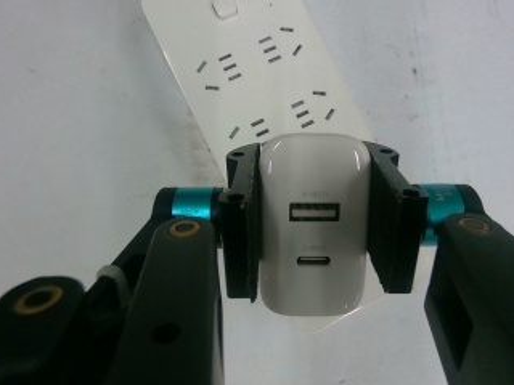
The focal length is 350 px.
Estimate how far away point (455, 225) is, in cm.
7.3
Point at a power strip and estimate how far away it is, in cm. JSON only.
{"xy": [265, 92], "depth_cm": 19.8}
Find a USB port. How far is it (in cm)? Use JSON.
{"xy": [305, 212], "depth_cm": 9.1}
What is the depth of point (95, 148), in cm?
21.7
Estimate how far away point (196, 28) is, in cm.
19.8
